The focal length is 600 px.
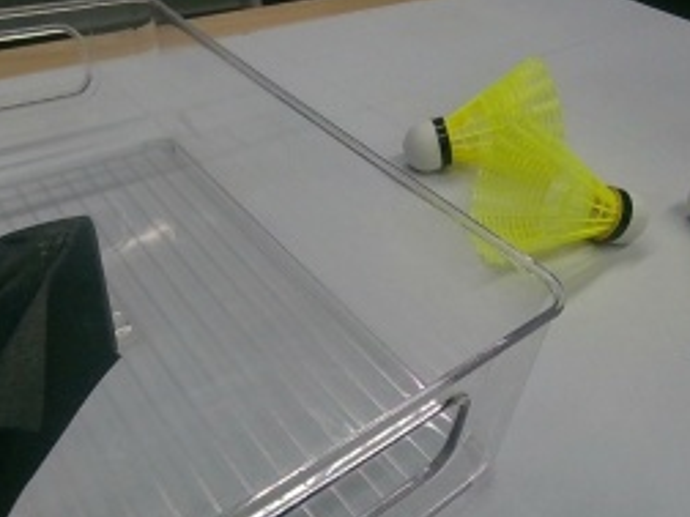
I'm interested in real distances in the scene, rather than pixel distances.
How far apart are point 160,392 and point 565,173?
192 mm

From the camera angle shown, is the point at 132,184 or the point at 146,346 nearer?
the point at 146,346

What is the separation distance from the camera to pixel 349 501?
17.9 cm

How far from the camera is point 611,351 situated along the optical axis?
0.767 feet

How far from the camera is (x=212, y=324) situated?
0.234 meters

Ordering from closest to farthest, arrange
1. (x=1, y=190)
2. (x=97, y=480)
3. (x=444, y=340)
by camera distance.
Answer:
(x=97, y=480) < (x=444, y=340) < (x=1, y=190)

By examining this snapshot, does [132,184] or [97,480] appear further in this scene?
[132,184]

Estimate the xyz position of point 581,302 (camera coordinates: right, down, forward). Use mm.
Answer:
(104, 19, 255)

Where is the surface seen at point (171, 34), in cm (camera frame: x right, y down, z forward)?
(-7.8, -10.1, 27.6)

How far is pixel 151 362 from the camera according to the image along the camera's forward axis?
21.7 centimetres

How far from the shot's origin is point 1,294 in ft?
0.215

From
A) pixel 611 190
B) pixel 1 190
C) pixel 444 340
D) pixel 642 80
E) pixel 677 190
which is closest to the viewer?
pixel 444 340

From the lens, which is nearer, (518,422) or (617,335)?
(518,422)

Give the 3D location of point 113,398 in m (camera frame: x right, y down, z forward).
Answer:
(-0.078, 0.048, 0.205)

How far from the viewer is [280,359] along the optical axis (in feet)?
0.728

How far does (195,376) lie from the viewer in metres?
0.214

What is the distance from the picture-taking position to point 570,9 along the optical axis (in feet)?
1.957

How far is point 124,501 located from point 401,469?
8.4 centimetres

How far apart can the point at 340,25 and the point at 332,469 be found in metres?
0.453

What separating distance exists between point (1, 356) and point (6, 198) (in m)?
0.261

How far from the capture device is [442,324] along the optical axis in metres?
0.241

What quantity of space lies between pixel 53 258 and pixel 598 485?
179 millimetres

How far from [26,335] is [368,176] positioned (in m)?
0.135
